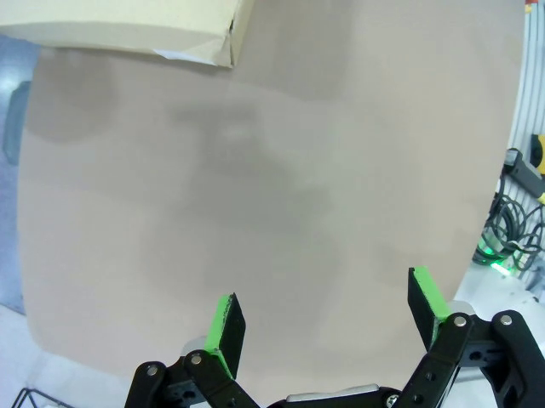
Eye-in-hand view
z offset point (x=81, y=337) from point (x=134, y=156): 4.9 cm
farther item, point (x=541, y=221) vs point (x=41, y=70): Point (x=541, y=221)
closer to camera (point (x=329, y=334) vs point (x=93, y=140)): Point (x=93, y=140)
